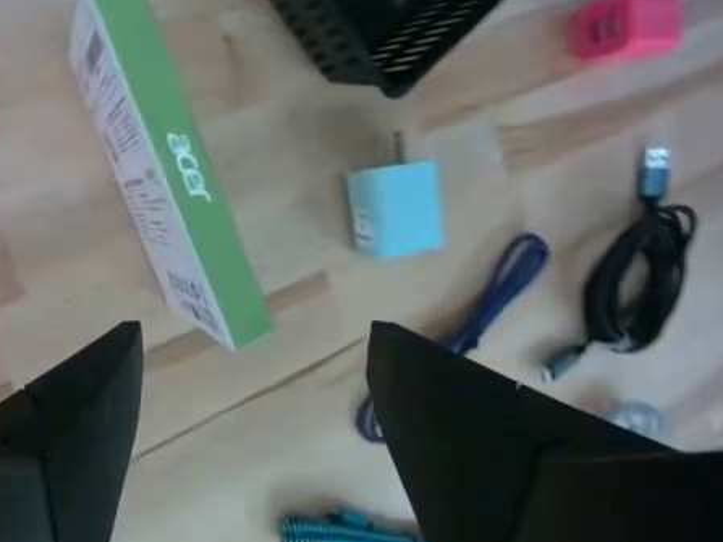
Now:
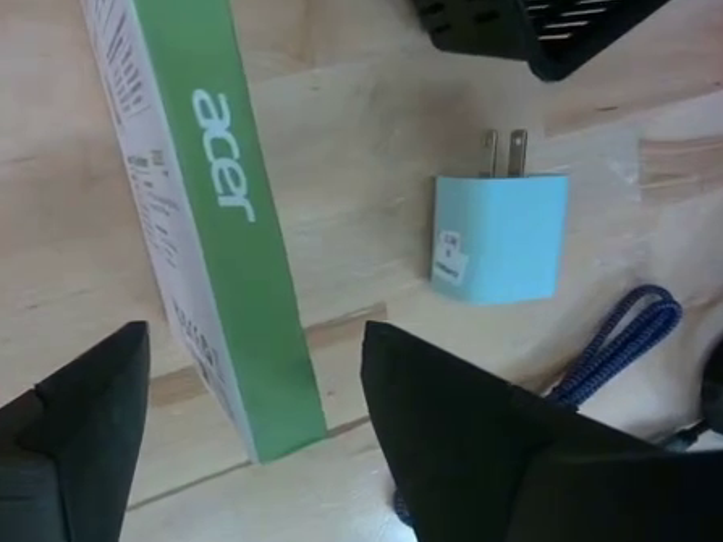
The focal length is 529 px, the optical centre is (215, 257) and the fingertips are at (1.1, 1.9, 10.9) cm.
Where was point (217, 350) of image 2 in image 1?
[208, 302]
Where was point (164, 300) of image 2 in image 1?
[160, 281]
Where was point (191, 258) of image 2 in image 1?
[179, 230]
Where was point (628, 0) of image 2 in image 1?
[442, 40]
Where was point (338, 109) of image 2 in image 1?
[266, 132]
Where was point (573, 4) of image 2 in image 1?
[412, 43]
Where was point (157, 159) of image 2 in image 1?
[149, 175]
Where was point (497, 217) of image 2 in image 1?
[389, 195]
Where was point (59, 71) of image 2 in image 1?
[67, 133]
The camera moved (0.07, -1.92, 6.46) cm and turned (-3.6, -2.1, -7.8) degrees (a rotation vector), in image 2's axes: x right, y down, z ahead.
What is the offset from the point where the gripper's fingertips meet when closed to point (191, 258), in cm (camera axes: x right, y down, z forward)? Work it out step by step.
In image 1: (179, 230)
Lens distortion: small
Without the rotation = (179, 230) rotated by (3.6, 2.1, 7.8) degrees = (205, 193)
Disparity in y = 193 - 258 = -65 px
Pixels from centre = 193 - 257 = -64 px
Depth = (focal length · move down - pixels from centre · move ahead) / disparity = (529 · (-1.92) - (-64) · 6.46) / (-65) = (-1015.68 - (-413.44)) / (-65) = -602.24 / (-65) = 9.3 cm
Right of the camera = (x - centre x) · depth / focal length = (191 - 215) · 9.3 / 529 = -0.4 cm
Down from the camera = (y - centre y) · depth / focal length = (258 - 257) · 9.3 / 529 = 0.0 cm
From the fingertips = (right, down, depth) - fingertips = (-0.4, 0.0, 9.3) - (1.1, 1.9, 10.9) = (-1.5, -1.9, -1.6) cm
Would closing now pinch that exact spot? no
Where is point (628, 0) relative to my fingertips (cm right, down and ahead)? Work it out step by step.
In image 1: (442, 40)
Lens distortion: small
Without the rotation = (442, 40) rotated by (3.6, 2.1, 7.8) degrees = (503, 32)
Disparity in x = 503 - 628 = -125 px
Pixels from centre = 503 - 215 = 288 px
Depth = (focal length · move right - pixels from centre · move ahead) / disparity = (529 · 0.07 - 288 · 6.46) / (-125) = (37.03 - 1860.48) / (-125) = -1823.45 / (-125) = 14.6 cm
Right of the camera ≈ 11.6 cm
Down from the camera ≈ -7.2 cm
From the fingertips = (right, down, depth) - fingertips = (11.6, -7.2, 14.6) - (1.1, 1.9, 10.9) = (10.5, -9.1, 3.7) cm
Would closing now pinch that exact spot? no
